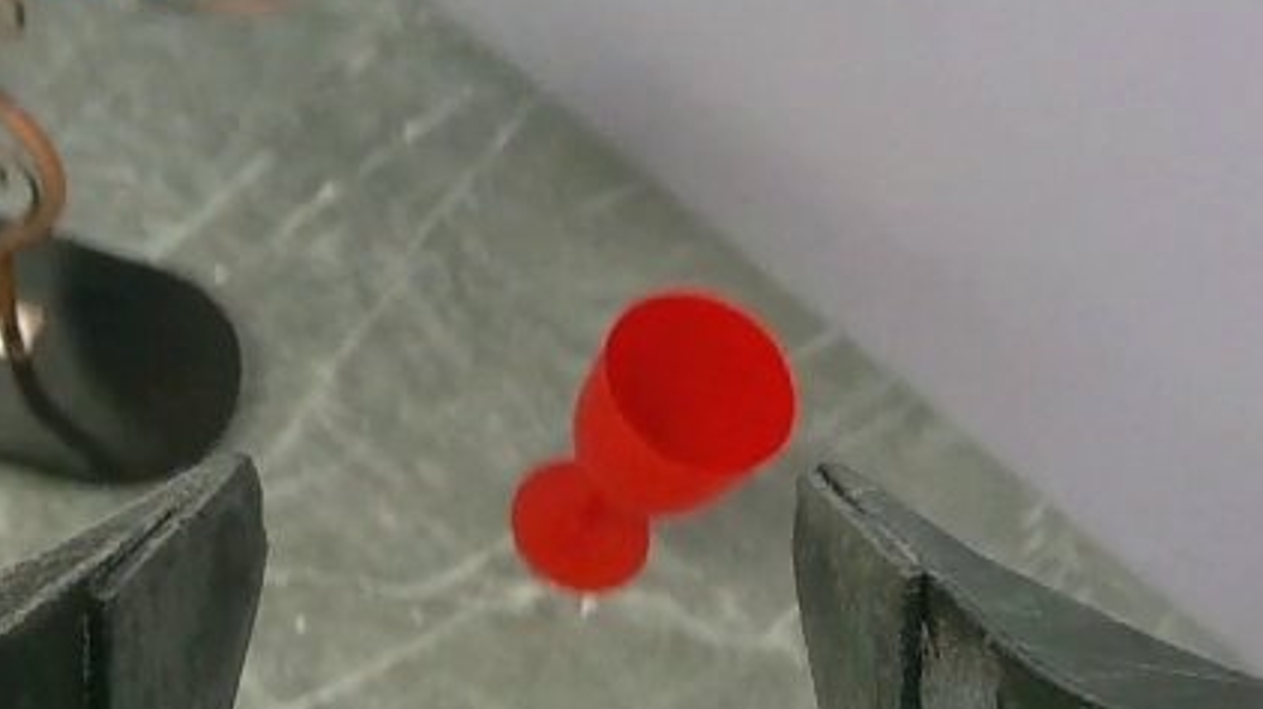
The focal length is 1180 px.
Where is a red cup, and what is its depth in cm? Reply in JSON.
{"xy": [686, 405], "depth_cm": 53.0}
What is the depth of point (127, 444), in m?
0.544
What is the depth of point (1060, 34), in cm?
53.4
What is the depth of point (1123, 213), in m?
0.567
